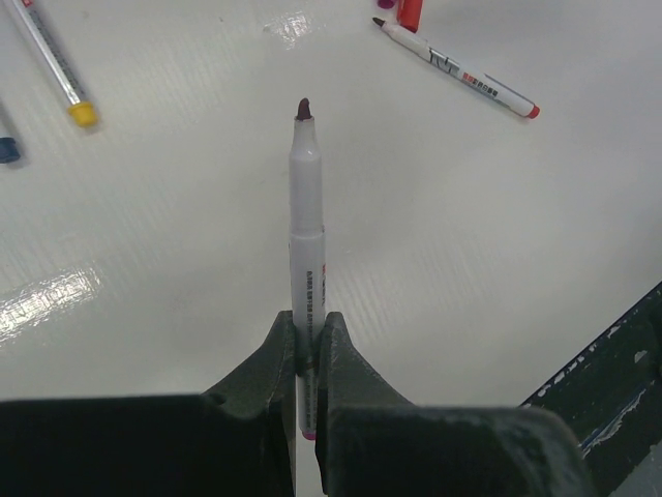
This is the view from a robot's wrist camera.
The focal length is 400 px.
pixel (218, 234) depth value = 20.3 centimetres
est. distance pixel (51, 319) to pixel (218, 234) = 8.1 centimetres
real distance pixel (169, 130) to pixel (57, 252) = 7.4 centimetres
